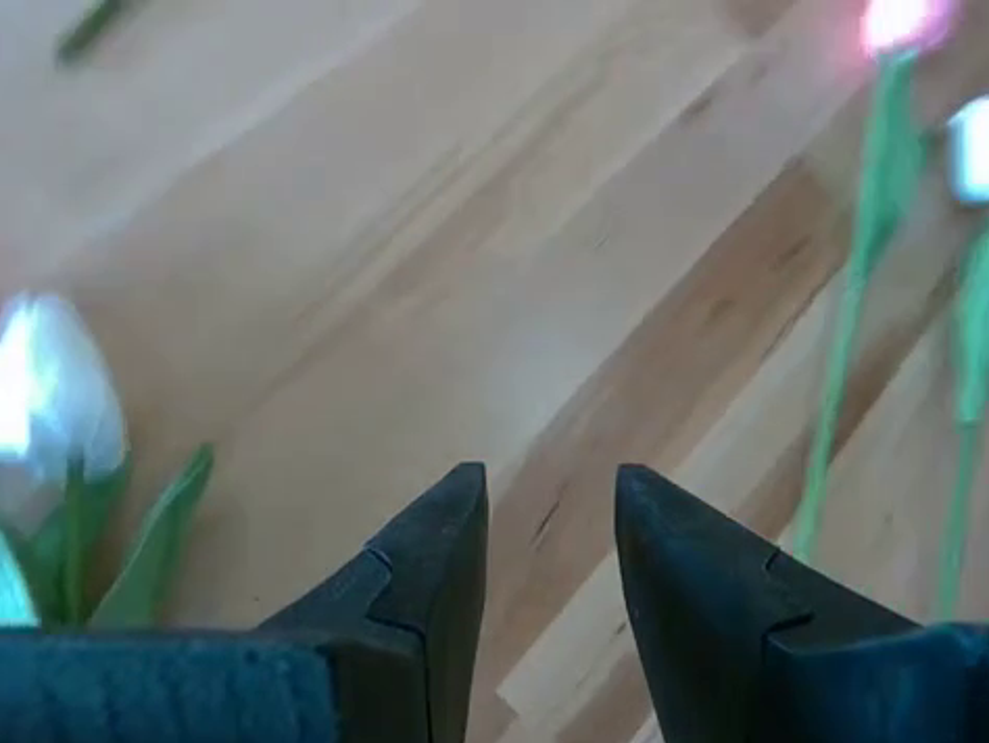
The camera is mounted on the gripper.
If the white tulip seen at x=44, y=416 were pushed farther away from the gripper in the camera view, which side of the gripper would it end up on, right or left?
Left.
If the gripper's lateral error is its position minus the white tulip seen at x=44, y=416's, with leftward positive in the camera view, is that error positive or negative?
Negative.
